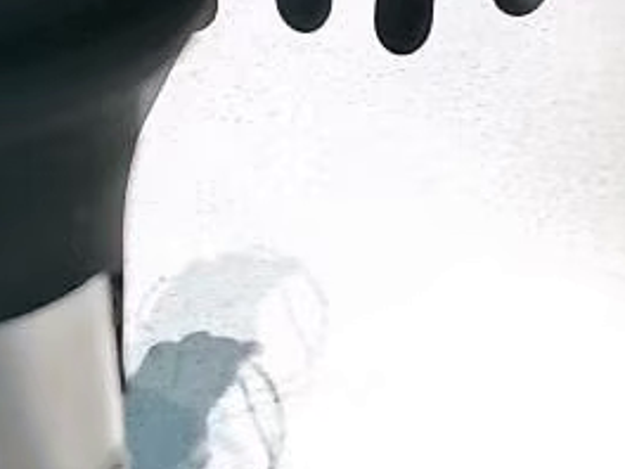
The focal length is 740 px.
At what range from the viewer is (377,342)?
24.47 inches

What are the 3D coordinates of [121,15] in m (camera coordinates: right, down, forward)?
(-0.019, -0.022, 0.072)

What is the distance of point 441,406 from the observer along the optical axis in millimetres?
606

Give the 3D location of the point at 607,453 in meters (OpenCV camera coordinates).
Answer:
(0.227, 0.168, 0.594)

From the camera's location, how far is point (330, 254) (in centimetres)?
64.2

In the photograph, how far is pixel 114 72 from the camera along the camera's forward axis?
74 mm

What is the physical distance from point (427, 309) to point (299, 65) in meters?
0.255

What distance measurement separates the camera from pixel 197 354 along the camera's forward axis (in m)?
0.625

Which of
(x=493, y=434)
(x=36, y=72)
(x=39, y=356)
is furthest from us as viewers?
(x=493, y=434)

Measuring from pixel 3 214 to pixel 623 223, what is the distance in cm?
63.4

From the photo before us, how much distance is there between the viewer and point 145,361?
0.626 m

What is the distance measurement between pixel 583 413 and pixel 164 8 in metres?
0.596

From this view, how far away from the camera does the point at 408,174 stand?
0.660 meters

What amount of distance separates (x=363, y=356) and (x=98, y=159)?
1.810ft

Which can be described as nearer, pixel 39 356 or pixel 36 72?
pixel 36 72

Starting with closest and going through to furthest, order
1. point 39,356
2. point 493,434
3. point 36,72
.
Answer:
1. point 36,72
2. point 39,356
3. point 493,434

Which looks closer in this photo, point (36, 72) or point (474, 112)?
point (36, 72)

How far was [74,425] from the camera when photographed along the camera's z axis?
0.100m

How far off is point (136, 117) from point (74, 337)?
3.0 cm

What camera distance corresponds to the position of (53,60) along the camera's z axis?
2.74 inches

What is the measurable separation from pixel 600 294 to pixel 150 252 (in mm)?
381

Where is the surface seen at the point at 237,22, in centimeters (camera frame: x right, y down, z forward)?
(-7.2, -20.5, 70.9)
